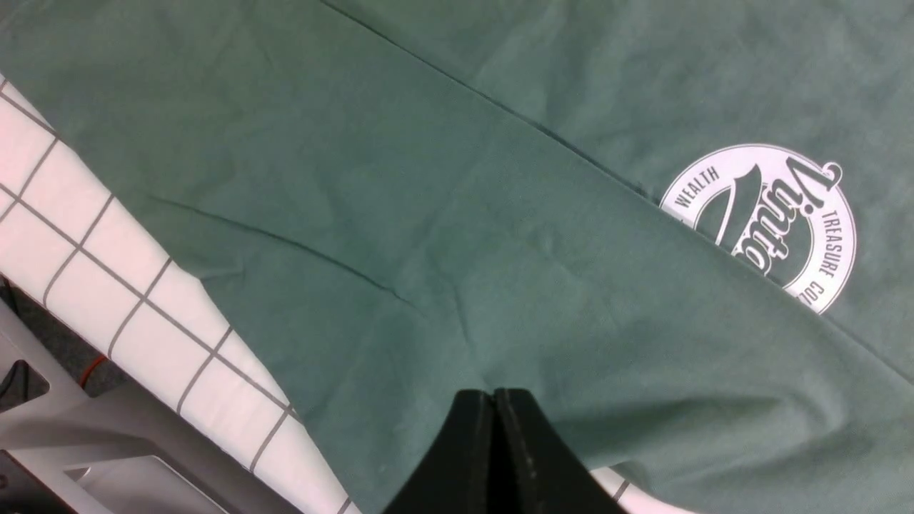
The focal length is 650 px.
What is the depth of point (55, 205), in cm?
35.2
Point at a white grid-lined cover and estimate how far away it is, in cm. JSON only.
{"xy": [83, 259], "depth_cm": 34.6}
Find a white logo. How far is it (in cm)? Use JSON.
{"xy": [757, 197], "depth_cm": 28.2}
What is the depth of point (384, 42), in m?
0.325
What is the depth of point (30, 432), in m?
0.516
